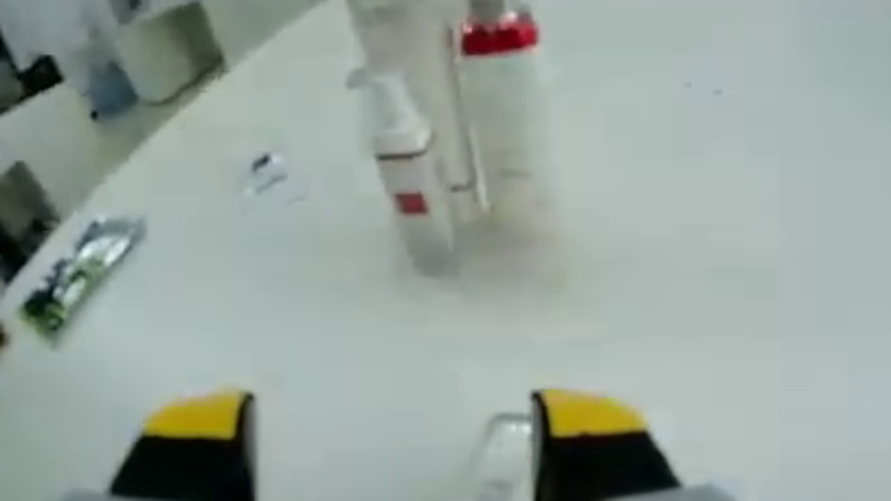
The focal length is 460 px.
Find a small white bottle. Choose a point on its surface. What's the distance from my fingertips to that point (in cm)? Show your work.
Where the fingertips would meet: at (431, 379), depth ≈ 12.8 cm
Small white bottle: at (400, 135), depth ≈ 21.3 cm
Ahead = object depth − fingertip depth = 21.3 − 12.8 = 8.5 cm
Right of the fingertips ≈ -0.8 cm
Down from the fingertips ≈ -8.1 cm
Distance = √(ahead² + right² + down²) = √(8.5² + (-0.8)² + (-8.1)²) = 11.8 cm
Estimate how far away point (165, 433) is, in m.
0.07
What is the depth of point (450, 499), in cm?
15.7
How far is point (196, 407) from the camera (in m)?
0.08
